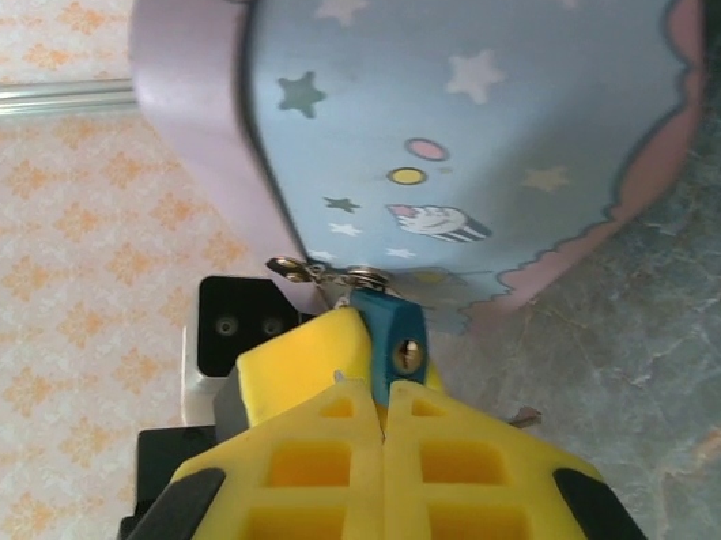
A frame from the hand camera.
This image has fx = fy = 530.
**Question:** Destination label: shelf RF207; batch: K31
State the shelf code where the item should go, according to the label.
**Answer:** Shelf RF207

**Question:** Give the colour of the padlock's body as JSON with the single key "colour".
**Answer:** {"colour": "blue"}

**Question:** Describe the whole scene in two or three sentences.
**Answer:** A yellow gripper reaches towards a small lock beside the clasp of a pastel box decorated with stars and a cupcake. The box rests on a grey marbled surface. Behind it is a pale wall with an orange floral pattern, along with some black and white equipment.

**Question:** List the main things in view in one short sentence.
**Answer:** There is a decorated box with a metal clasp, a small lock, yellow gripper fingers, a patterned wall and a grey marbled surface.

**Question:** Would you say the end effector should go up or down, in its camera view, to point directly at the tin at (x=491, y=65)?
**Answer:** Up

